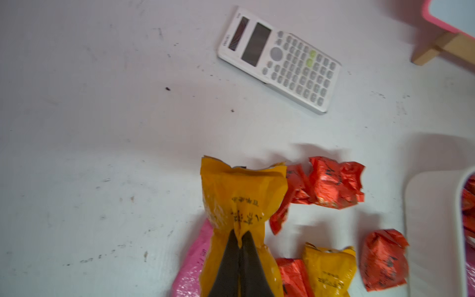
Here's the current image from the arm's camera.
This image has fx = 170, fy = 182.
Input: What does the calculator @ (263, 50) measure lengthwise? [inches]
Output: 6.7 in, roughly.
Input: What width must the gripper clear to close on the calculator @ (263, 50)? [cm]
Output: 8.2 cm or so.
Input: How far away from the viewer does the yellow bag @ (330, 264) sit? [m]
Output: About 0.196 m from the camera.
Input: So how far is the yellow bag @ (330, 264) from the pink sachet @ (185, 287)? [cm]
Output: Somewhere around 16.5 cm.
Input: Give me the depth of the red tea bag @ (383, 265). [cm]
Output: Its depth is about 20.6 cm.
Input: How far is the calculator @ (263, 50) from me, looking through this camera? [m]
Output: The camera is 0.227 m from the calculator @ (263, 50).
